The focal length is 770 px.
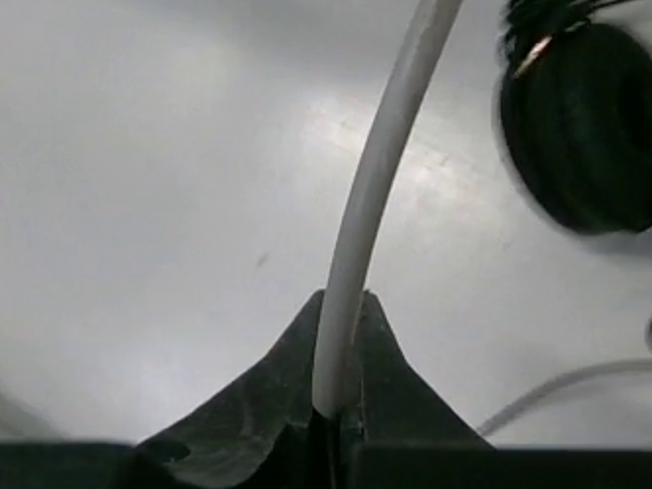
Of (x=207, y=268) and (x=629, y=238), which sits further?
(x=207, y=268)

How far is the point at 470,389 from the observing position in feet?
0.96

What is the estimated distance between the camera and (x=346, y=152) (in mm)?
311

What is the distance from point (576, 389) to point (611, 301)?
0.115 ft

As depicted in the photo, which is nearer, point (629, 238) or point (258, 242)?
point (629, 238)

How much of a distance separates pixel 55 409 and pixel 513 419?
19.9 cm

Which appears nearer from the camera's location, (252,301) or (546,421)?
(546,421)

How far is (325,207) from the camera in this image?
1.028 ft

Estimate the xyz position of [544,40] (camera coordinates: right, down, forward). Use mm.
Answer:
(69, -64, 235)

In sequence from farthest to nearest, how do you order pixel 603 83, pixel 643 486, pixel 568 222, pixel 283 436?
pixel 568 222 → pixel 603 83 → pixel 283 436 → pixel 643 486

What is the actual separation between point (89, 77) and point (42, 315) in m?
0.11

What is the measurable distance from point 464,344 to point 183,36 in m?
0.18

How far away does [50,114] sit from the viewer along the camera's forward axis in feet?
1.17

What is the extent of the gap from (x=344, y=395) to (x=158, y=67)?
0.901 ft

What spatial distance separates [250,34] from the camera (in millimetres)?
326

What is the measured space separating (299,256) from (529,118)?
11.9 cm

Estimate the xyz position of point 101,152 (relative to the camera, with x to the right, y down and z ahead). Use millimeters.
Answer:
(-99, -41, 347)

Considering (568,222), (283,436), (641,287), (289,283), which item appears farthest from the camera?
(289,283)

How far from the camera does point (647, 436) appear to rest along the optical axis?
272mm

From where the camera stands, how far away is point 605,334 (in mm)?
277

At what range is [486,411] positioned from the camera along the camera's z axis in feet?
0.95

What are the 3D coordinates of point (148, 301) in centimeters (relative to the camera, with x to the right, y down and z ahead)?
(-7.6, 2.4, 33.8)

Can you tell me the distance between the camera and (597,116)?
0.720ft
